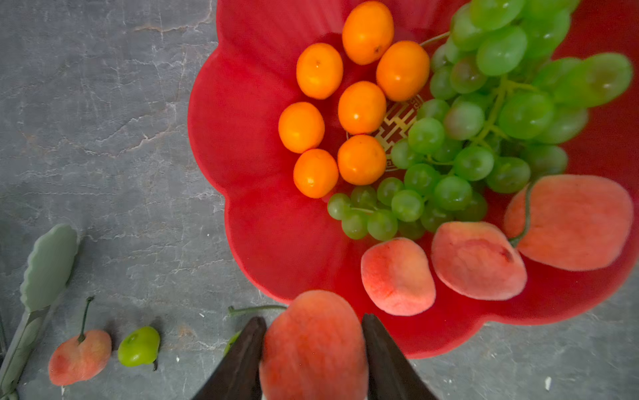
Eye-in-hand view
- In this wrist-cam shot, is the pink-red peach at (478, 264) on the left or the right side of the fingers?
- Right
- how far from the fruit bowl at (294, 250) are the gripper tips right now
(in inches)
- 2.5 inches
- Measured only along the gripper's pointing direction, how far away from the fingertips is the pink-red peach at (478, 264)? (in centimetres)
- 1.9 centimetres
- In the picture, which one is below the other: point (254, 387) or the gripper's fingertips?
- Point (254, 387)
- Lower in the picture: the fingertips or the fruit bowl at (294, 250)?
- The fingertips
